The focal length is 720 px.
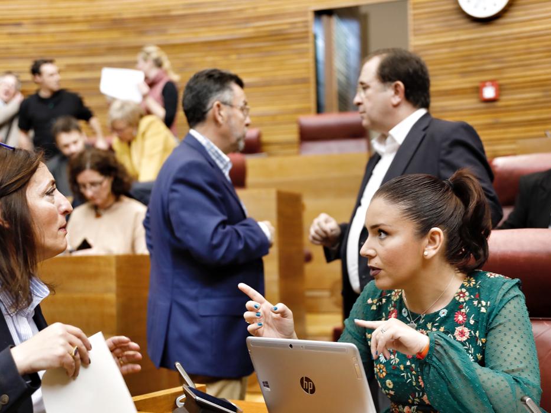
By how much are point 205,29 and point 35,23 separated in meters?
1.59

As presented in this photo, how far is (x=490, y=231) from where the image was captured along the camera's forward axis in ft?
4.58

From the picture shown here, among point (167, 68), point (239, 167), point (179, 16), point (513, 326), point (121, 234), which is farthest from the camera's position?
point (179, 16)

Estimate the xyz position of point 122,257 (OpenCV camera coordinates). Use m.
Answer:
(-0.53, 0.18, 2.52)

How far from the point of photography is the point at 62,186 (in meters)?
4.19

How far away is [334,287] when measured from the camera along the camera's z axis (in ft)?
13.6

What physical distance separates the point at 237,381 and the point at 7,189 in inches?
40.2

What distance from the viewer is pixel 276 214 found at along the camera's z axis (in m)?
3.04

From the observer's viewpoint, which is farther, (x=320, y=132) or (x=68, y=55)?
(x=68, y=55)

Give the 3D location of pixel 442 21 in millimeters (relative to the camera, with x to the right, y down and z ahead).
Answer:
(1269, -1406, 5447)

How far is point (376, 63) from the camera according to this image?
7.03 ft

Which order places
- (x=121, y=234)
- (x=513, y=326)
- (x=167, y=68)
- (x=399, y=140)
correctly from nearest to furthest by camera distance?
(x=513, y=326), (x=399, y=140), (x=121, y=234), (x=167, y=68)

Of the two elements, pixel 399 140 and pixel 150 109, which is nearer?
pixel 399 140

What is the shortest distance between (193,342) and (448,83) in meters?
4.01

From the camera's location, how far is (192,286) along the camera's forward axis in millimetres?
2020

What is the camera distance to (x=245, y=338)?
207 cm

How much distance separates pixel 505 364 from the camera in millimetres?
1219

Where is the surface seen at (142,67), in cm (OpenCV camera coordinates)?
(-84, -88, 459)

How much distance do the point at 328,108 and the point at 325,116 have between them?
79 cm

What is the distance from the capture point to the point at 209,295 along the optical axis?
201 centimetres

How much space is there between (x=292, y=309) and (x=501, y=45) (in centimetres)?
311

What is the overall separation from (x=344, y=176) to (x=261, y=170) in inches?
21.7
